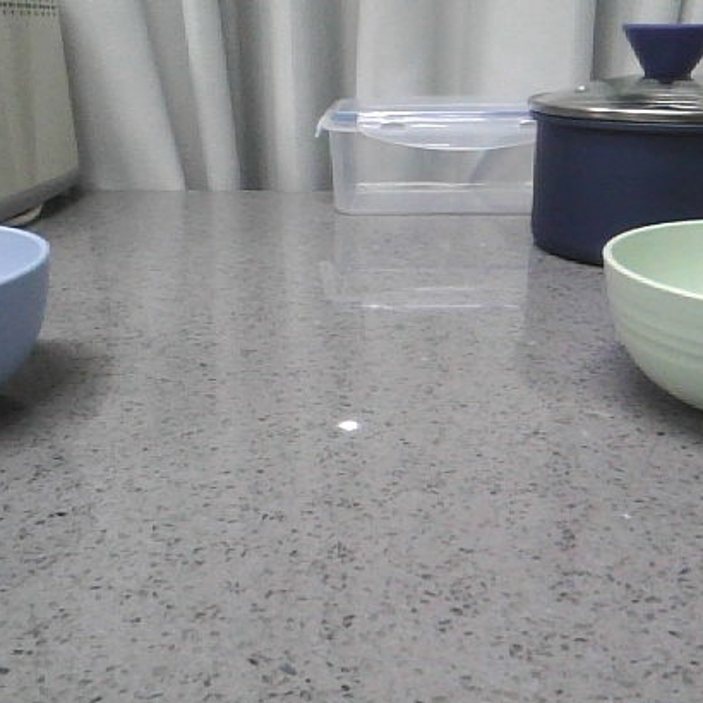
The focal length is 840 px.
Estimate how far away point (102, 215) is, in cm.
75.6
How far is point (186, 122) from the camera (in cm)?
79.8
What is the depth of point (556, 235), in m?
0.523
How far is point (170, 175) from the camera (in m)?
0.747
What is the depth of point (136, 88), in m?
0.717
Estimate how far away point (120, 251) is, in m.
0.765
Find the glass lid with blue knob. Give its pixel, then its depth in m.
(669, 91), 0.516 m
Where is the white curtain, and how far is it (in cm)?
(175, 95), 78.9 cm
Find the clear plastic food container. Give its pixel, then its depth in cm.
(446, 156), 81.6 cm
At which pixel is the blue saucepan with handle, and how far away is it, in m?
(643, 148), 0.473 m
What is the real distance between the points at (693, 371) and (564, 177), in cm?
26.0
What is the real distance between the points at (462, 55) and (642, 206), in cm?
38.0
